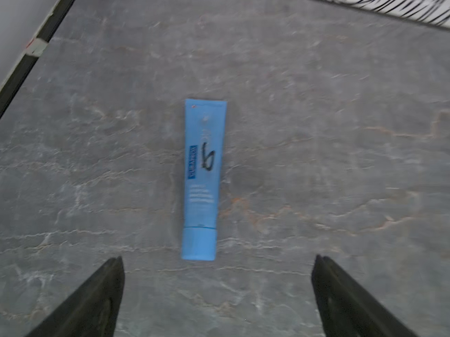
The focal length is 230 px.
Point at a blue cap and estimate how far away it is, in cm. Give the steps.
Location: (200, 238)
Endpoints: (182, 243), (215, 244)
Span in the image = √((215 - 182)² + (244 - 243)²) = 33 px
Actual span ≈ 2.8 cm
Distance = focal length · actual span / span in the image = 230 · 2.8 / 33 = 19.5 cm
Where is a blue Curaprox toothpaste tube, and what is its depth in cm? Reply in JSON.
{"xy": [204, 112], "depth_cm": 24.9}
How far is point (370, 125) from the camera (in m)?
0.27
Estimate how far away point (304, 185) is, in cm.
23.7
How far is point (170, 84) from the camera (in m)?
0.27
